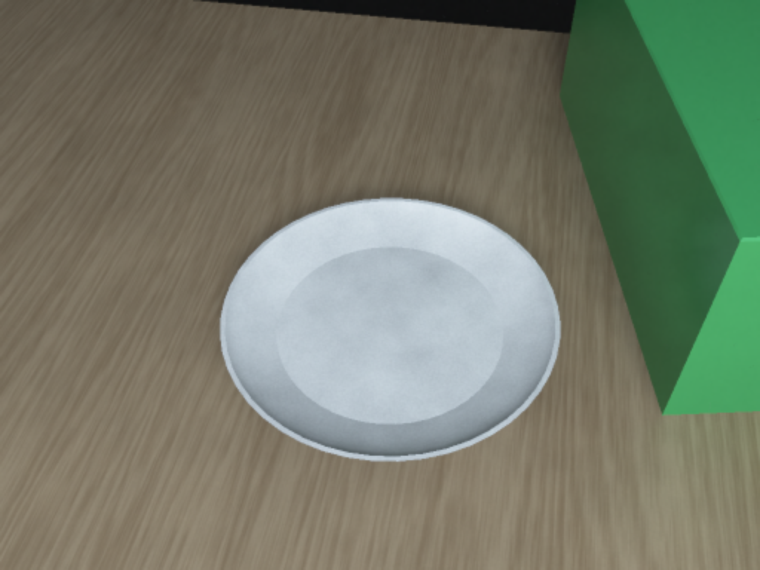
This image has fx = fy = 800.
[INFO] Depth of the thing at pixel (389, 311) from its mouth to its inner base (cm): 1.0 cm
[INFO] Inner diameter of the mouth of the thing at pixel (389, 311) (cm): 12.9 cm
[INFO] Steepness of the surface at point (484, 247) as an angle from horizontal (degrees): 27 deg
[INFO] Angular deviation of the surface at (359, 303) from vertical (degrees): 90 deg
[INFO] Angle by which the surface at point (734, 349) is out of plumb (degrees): 0 deg
